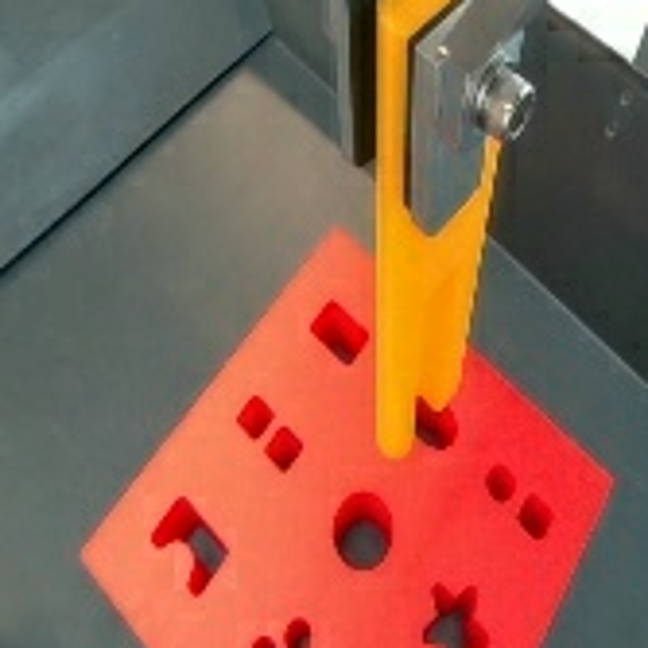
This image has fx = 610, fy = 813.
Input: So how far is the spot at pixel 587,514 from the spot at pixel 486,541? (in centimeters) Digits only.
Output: 6.5
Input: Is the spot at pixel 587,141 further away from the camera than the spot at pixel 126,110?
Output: no
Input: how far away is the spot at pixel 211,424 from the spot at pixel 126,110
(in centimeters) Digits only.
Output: 25.0
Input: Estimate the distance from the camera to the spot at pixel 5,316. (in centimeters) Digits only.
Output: 48.8
